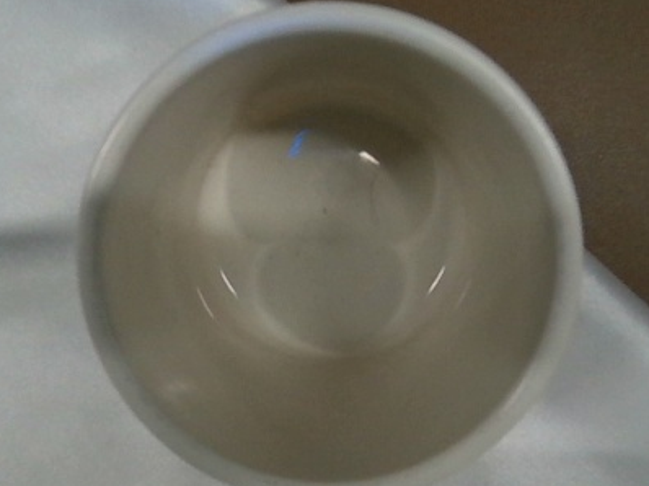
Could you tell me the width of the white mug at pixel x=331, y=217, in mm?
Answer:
124 millimetres.
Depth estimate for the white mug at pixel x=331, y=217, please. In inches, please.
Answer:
7.5 inches.
